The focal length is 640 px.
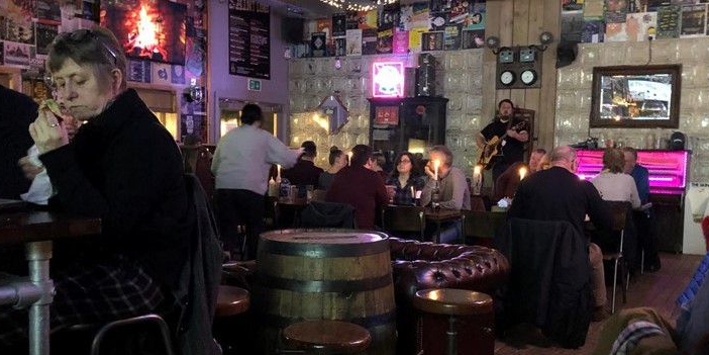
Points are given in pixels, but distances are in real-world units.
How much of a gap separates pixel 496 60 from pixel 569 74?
1088mm

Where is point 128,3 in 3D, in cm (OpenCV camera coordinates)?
(-289, -223, 833)

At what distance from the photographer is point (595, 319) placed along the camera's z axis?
496cm

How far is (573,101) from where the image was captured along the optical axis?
8839 mm

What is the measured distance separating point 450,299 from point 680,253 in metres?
6.37

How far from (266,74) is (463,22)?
338 centimetres

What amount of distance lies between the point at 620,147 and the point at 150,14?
642 cm

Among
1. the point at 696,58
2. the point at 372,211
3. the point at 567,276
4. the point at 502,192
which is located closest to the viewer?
the point at 567,276

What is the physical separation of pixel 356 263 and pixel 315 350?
454 millimetres

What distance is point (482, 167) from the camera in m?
8.70

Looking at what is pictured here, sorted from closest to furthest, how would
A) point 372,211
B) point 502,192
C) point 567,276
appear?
1. point 567,276
2. point 372,211
3. point 502,192

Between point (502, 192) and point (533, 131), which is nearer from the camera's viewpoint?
point (502, 192)

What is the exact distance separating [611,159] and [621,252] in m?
1.20

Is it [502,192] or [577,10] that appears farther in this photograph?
[577,10]

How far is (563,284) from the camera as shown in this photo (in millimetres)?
4132

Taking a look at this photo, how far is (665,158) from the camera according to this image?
797cm

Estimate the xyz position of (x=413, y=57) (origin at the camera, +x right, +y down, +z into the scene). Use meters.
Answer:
(0.94, -1.91, 10.14)

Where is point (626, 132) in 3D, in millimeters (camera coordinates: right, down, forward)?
(3642, -594, 8475)

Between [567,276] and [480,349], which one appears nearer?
[480,349]

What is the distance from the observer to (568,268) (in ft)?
13.5

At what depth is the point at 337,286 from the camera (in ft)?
8.38

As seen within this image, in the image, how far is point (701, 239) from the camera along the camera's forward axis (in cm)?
808

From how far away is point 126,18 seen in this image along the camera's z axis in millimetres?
8309
